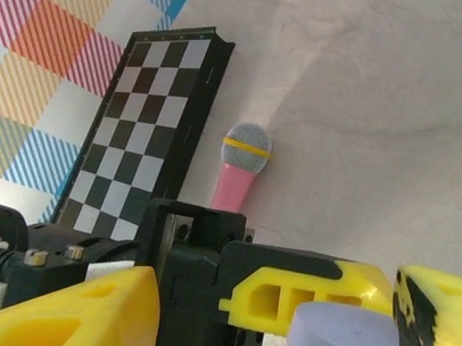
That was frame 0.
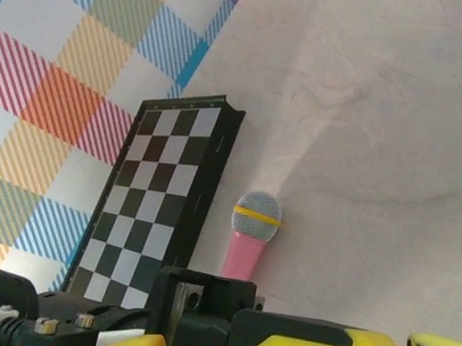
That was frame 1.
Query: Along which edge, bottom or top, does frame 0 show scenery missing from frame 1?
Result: Bottom.
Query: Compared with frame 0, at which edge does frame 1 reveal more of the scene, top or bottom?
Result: Top.
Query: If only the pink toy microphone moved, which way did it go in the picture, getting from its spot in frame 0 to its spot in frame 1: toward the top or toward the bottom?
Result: Toward the bottom.
